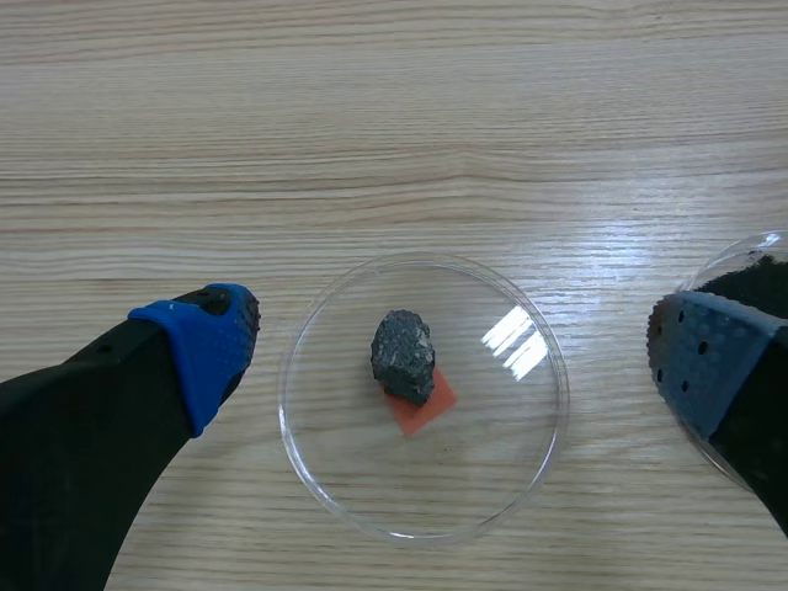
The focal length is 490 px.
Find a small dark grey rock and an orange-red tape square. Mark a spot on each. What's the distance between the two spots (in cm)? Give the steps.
Small dark grey rock: at (405, 355), depth ≈ 15.1 cm
Orange-red tape square: at (434, 404), depth ≈ 16.7 cm
Gap across the image ≈ 2.1 cm
Depth gap = 16.7 − 15.1 = 1.6 cm
Straight-line distance = √(gap across the image² + depth gap²) = √(2.1² + 1.6²) = 2.6 cm
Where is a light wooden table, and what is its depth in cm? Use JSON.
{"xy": [371, 100], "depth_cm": 21.3}
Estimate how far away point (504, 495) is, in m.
0.16
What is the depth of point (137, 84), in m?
0.22
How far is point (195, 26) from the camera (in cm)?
23.3
